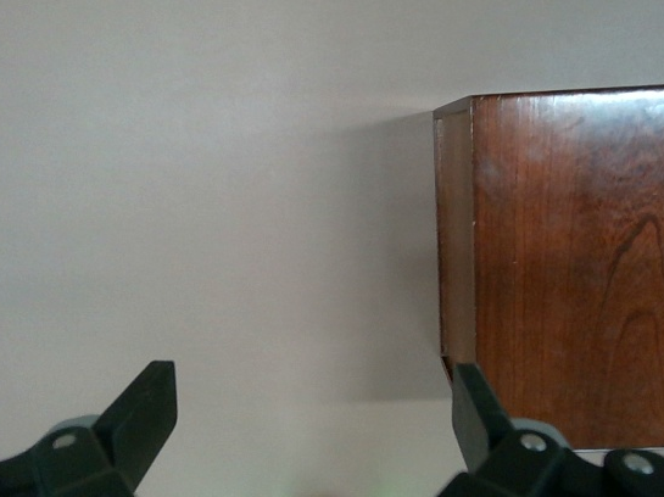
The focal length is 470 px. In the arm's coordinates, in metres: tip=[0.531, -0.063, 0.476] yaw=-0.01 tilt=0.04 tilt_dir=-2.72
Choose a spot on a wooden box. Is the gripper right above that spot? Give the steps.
Wooden box: pixel (585, 199)
Where the gripper would land: (349, 218)
Gap right in the image ≈ 0.216 m
Gap up in the image ≈ 0.041 m
Image right, in the arm's axes = (cos(yaw), sin(yaw)) = (cos(-0.01), sin(-0.01)) = (1.000, -0.010)
Image up, in the arm's axes = (-sin(yaw), cos(yaw)) = (0.010, 1.000)
Move = gap right × image right + gap up × image up = 0.216 × (1.000, -0.010) + 0.041 × (0.010, 1.000) = (0.216, 0.039) m
Target = tip + move = (0.531, -0.063) + (0.216, 0.039) = (0.747, -0.024) m
Distance to move = √(0.216² + 0.039²) = 0.219 m
Lined up (within 0.02 m)? 0.219 ≥ 0.02, so no
